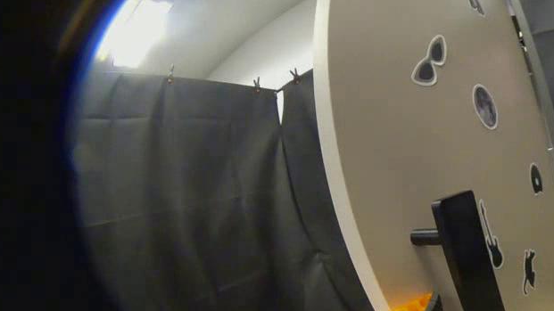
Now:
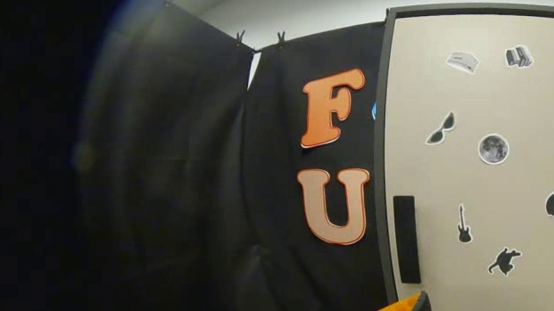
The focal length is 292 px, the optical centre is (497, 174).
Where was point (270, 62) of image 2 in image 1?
[293, 97]
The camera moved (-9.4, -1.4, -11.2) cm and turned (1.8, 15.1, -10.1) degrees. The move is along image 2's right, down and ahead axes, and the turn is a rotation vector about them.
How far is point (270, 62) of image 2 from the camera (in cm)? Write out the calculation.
In image 1: (293, 97)
Lens distortion: too large to triangulate
Depth ≈ 91.0 cm
